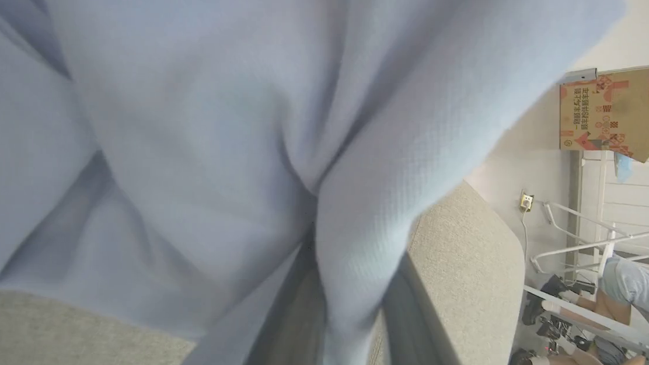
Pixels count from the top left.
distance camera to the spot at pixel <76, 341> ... 13.7 centimetres.
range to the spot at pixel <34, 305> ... 12.9 centimetres.
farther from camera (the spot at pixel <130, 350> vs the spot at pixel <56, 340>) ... The spot at pixel <130, 350>.
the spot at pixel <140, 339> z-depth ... 15.5 centimetres.
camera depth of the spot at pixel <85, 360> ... 14.1 centimetres.
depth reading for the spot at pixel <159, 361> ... 16.2 centimetres.
